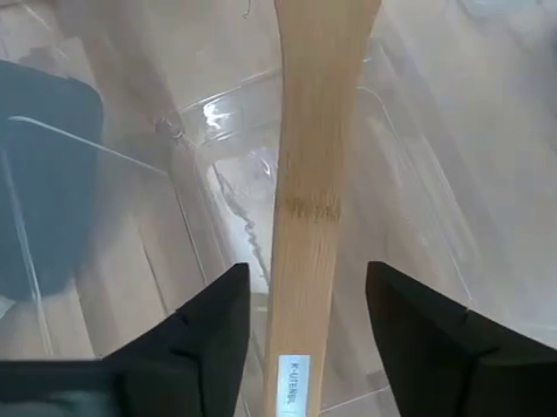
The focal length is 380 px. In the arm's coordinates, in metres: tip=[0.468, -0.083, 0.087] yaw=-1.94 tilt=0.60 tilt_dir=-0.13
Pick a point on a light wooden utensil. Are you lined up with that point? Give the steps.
Light wooden utensil: at (313, 176)
Spot straight below the gripper: (318, 278)
Gap right in the picture ~ 0.000 m
Gap up in the picture ~ 0.031 m
Picture right, in the arm's axes = (cos(yaw), sin(yaw)) = (cos(-1.94), sin(-1.94)) = (-0.361, -0.933)
Picture up, in the arm's axes = (-sin(yaw), cos(yaw)) = (0.933, -0.361)
Move = gap right * picture right + gap up * picture up = 0.000 * (-0.361, -0.933) + 0.031 * (0.933, -0.361) = (0.029, -0.011) m
Goal = tip + move = (0.468, -0.083) + (0.029, -0.011) = (0.497, -0.094) m
Length of the move = sqrt(0.029**2 + (-0.011)**2) = 0.031 m
Lined up (within 0.02 m)? 0.031 >= 0.02, so no
